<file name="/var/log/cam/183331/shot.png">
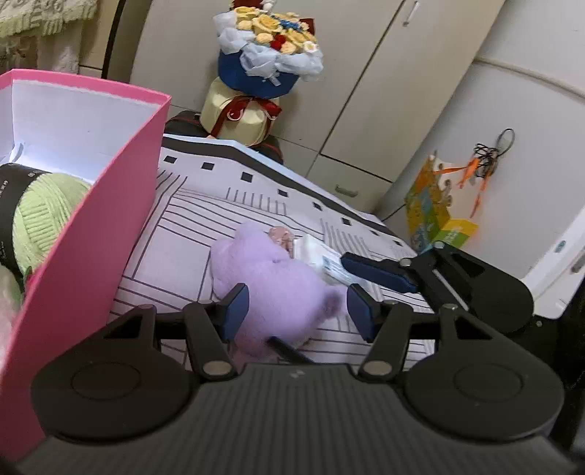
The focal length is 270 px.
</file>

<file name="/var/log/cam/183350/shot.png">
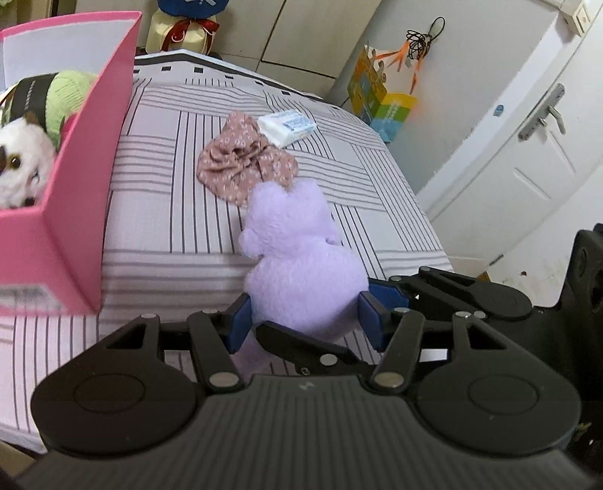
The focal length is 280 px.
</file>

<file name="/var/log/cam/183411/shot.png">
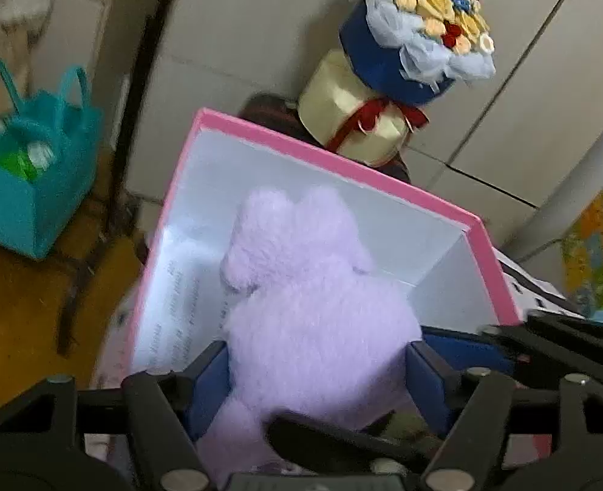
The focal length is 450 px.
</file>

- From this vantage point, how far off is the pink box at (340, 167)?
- 27.8 centimetres
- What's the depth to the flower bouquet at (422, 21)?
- 55.9 centimetres
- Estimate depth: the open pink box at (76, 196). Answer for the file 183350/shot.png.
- 10.1 centimetres
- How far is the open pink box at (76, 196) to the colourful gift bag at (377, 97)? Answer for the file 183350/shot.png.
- 74.8 centimetres
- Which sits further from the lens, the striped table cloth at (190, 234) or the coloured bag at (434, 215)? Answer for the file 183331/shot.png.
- the coloured bag
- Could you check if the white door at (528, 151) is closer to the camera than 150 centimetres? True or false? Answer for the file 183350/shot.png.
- true
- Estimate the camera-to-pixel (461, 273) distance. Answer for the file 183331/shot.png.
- 14.2 centimetres
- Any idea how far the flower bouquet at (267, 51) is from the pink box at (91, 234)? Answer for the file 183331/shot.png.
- 50.4 centimetres
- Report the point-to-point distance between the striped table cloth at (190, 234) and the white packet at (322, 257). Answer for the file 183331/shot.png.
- 12.4 centimetres
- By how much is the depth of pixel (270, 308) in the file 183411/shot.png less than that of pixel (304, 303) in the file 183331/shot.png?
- 2.2 centimetres
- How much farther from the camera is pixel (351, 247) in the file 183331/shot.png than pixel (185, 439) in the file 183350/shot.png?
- 30.9 centimetres
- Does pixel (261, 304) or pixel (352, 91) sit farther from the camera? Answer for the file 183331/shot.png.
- pixel (352, 91)
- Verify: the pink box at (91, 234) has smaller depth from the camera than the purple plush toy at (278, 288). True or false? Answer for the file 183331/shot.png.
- true
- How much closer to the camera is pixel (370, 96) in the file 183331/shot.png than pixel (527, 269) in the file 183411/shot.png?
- 36.3 centimetres
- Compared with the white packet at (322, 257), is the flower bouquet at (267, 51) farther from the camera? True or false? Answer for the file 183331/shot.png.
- true
